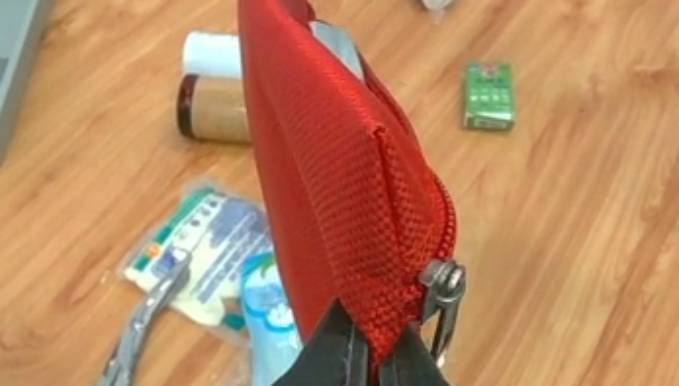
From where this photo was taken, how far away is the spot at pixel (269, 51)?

15.5 cm

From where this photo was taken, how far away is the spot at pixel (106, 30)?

69.3 cm

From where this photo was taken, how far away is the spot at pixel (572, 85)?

64.2 cm

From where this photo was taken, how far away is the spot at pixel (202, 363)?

49.0 cm

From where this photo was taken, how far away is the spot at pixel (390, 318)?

11.8 cm

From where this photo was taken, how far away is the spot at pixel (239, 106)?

58.1 cm

